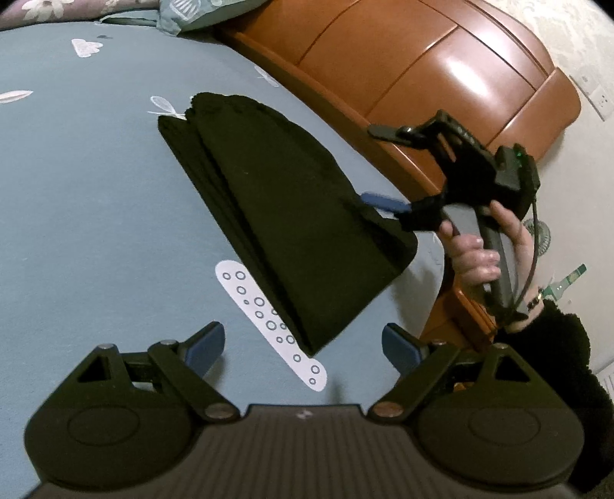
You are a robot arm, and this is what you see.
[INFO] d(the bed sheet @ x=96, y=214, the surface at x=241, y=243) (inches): 5.0
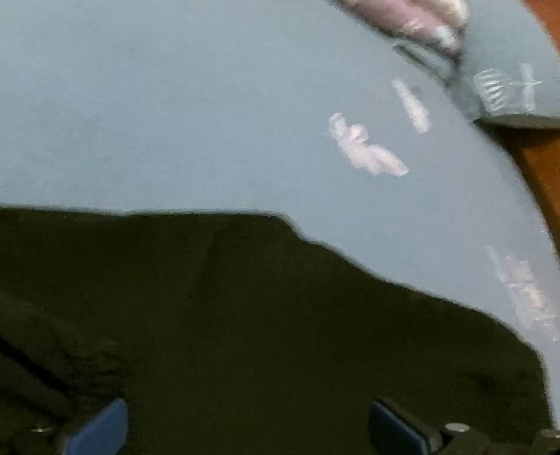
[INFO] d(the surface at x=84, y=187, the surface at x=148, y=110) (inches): 3.6
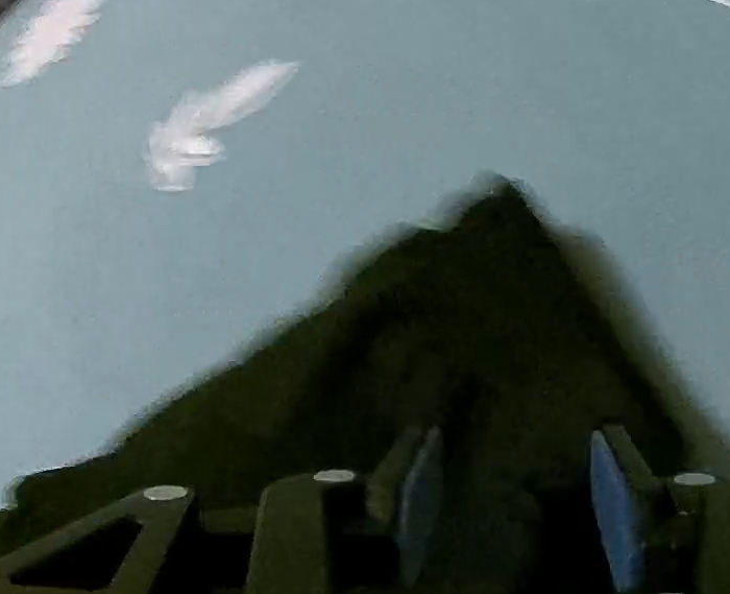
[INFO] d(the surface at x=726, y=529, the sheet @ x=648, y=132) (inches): 8.7
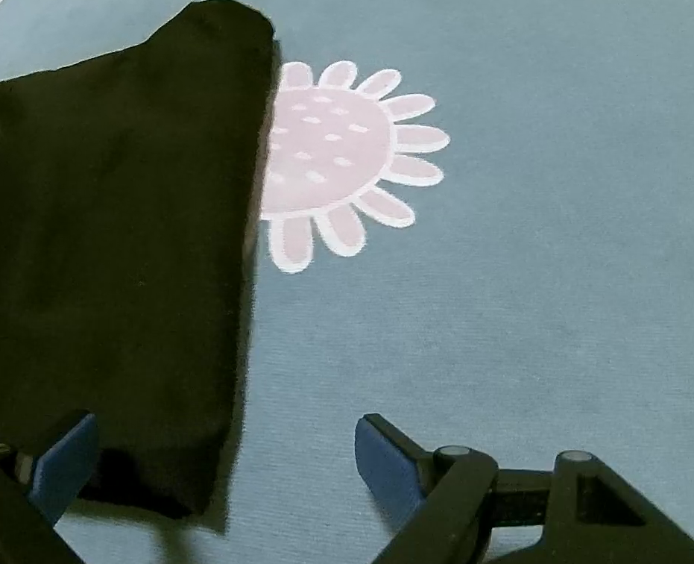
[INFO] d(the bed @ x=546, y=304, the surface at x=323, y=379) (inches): 3.5
